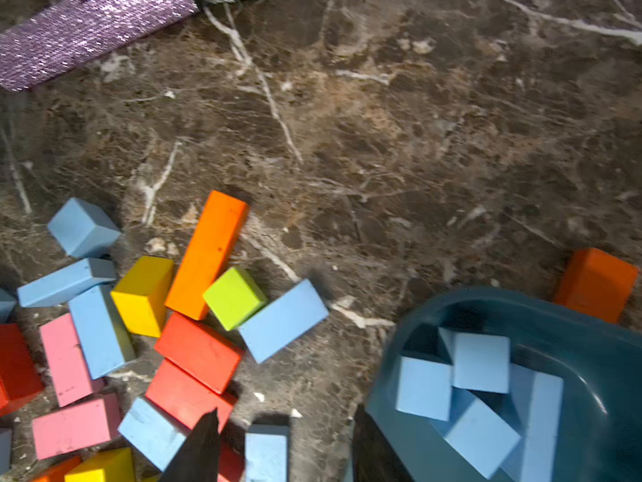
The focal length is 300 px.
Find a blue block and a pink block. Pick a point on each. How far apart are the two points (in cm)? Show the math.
Blue block: pixel (297, 311), depth ≈ 21.0 cm
Pink block: pixel (72, 384), depth ≈ 22.5 cm
Offset in the image plane ≈ 17.6 cm
Depth offset = 22.5 - 21.0 = 1.5 cm
Total distance = √(offset in the image plane² + depth offset²) = √(17.6² + 1.5²) = 17.7 cm
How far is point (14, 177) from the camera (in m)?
0.271
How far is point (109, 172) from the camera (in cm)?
25.9
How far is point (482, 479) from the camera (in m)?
0.195
